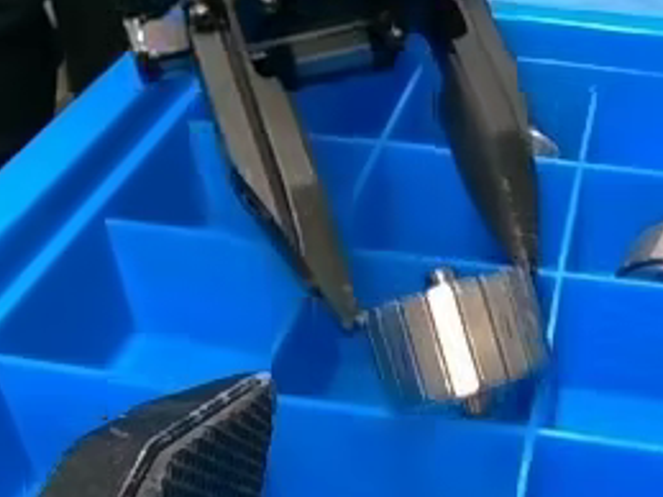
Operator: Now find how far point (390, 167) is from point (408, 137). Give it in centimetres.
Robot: 2.2 cm
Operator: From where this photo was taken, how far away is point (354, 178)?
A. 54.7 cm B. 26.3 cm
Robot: B
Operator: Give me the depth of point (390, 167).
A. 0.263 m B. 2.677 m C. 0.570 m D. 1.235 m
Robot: A
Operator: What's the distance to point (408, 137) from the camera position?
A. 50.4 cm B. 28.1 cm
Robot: B
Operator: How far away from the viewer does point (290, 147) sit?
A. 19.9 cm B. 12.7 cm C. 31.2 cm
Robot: A
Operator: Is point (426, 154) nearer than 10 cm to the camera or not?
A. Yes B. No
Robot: B
